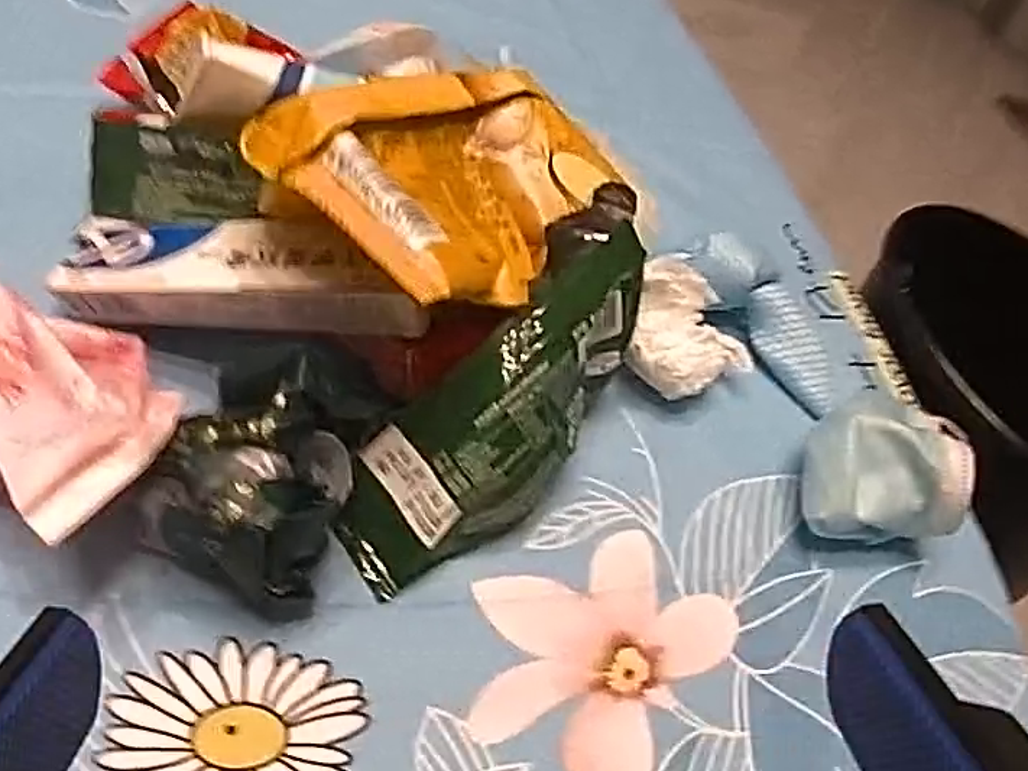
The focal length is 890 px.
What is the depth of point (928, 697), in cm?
8.5
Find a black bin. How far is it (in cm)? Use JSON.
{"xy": [1025, 363], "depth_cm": 52.3}
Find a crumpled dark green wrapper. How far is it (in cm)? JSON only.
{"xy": [245, 493], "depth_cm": 22.8}
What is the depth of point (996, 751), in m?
0.074
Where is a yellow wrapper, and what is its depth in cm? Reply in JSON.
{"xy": [440, 175], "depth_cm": 26.9}
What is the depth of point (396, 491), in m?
0.273
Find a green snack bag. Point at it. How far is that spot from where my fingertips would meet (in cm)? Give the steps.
Where the fingertips would meet: at (458, 599), depth ≈ 13.1 cm
Green snack bag: at (498, 421), depth ≈ 26.9 cm
Ahead = object depth - fingertip depth = 26.9 - 13.1 = 13.8 cm
Right of the fingertips ≈ 1.2 cm
Down from the fingertips ≈ -1.8 cm
Distance = sqrt(ahead^2 + right^2 + down^2) = sqrt(13.8^2 + 1.2^2 + (-1.8)^2) = 14.0 cm
